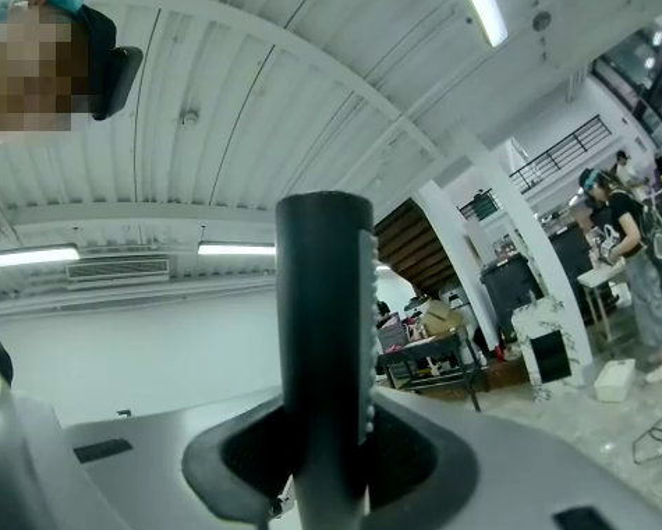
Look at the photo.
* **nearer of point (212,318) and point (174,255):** point (174,255)
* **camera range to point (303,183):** 7.3 feet
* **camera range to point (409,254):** 12.2 feet
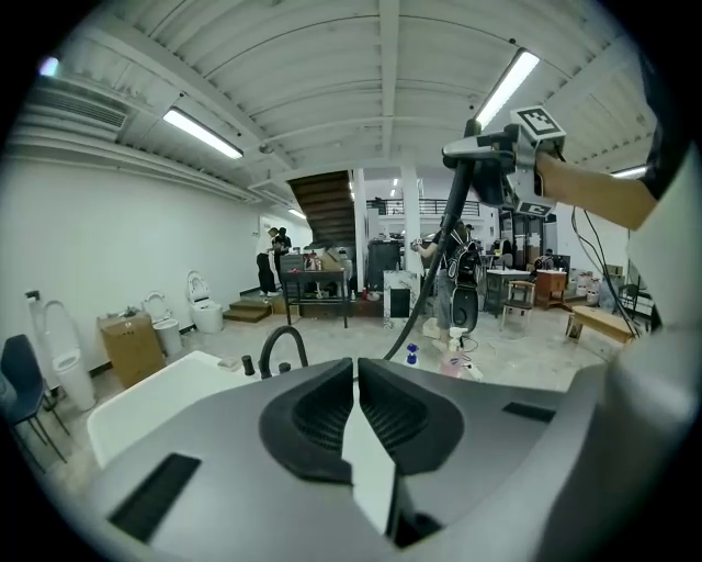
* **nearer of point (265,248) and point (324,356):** point (324,356)
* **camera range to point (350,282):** 9.9 feet
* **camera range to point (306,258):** 9.3 feet
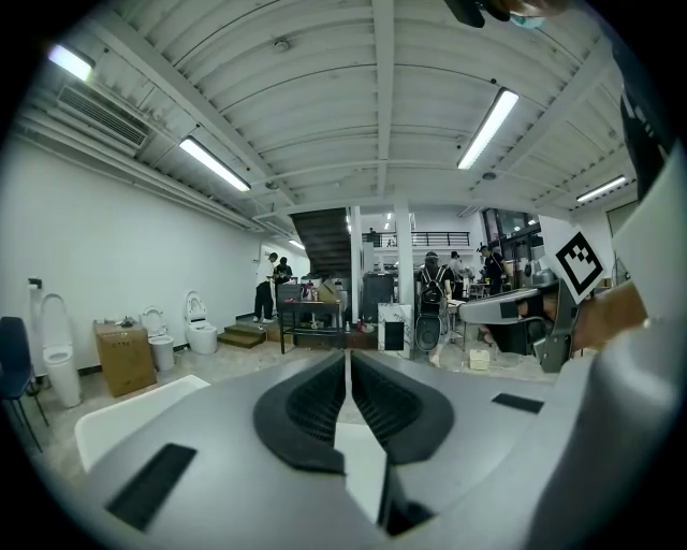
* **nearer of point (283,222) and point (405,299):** point (405,299)
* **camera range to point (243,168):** 6.2 feet
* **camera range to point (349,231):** 12.0 feet
